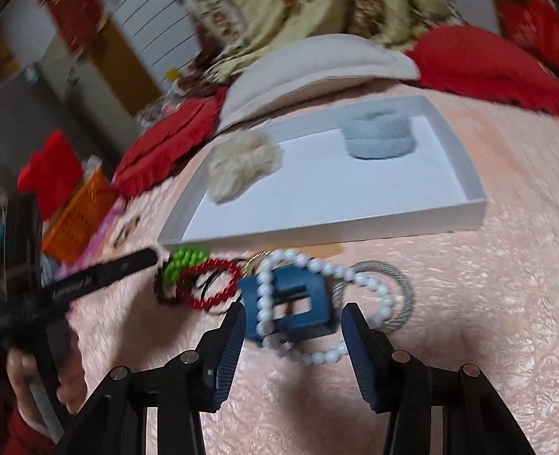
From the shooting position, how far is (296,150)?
327mm

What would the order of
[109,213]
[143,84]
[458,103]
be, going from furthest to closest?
[143,84], [109,213], [458,103]

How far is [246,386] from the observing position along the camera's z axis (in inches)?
5.95

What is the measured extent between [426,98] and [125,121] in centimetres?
171.1

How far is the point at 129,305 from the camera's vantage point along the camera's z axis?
0.272 m

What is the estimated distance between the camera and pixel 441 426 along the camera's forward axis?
8.3 cm

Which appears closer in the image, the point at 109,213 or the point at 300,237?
the point at 300,237

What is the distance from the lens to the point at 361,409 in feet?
0.369

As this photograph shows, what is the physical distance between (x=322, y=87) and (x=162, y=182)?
14.79 inches

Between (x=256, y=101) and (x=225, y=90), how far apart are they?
4.45 inches

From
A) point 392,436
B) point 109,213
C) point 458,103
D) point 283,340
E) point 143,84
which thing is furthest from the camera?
point 143,84

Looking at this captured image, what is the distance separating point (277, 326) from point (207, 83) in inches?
38.69

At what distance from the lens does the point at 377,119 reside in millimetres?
225

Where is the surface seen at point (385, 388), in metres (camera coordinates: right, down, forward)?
(0.033, 0.050, 0.061)

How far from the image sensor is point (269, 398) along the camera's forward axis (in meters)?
0.140

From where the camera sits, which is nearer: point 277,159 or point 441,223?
point 441,223

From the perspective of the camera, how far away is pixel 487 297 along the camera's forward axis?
0.117 metres

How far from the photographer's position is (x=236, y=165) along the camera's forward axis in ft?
0.976

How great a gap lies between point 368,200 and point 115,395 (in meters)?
0.226

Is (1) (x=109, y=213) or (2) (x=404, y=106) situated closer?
(2) (x=404, y=106)

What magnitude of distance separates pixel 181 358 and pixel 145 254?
0.153m

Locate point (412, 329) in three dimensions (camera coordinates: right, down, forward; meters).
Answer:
(0.085, 0.064, 0.132)

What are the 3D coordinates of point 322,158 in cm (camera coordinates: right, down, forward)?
(5.2, -8.4, 29.0)
